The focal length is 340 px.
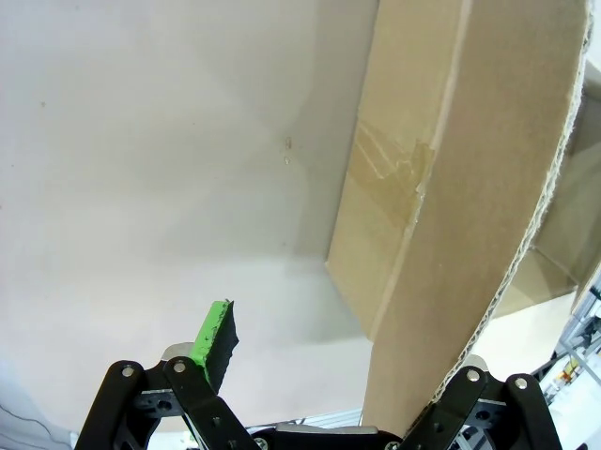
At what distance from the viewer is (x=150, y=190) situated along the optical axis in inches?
9.57

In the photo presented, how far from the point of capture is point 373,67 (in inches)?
8.87

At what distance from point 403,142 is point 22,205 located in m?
0.290

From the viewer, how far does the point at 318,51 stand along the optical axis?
0.745 feet

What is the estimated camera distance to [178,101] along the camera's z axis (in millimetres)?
218

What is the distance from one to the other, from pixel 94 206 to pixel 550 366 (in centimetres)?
210.9

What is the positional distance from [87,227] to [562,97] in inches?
11.87

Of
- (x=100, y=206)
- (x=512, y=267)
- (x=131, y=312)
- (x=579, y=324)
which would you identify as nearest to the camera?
(x=512, y=267)

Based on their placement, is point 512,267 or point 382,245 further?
point 382,245

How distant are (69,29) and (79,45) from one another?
0.051 feet

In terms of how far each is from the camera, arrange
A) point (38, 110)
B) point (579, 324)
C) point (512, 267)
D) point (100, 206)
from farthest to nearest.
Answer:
point (579, 324) → point (100, 206) → point (38, 110) → point (512, 267)

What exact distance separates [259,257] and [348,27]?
207mm

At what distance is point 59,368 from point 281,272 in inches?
11.30

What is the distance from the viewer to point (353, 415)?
1.732 ft

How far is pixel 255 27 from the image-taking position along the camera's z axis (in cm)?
20.6

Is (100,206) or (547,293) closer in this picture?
(100,206)

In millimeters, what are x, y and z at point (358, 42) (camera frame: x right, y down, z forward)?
(43, -143, 231)

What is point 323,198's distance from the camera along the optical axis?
0.292m

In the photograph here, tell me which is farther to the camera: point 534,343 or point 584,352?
point 584,352

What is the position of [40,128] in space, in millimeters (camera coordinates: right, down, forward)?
(-192, -74, 190)

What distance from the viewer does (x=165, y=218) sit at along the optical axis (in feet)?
0.847

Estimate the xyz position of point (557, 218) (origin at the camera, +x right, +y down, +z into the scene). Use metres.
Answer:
(0.350, -0.015, 0.375)

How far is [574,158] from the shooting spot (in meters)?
0.349
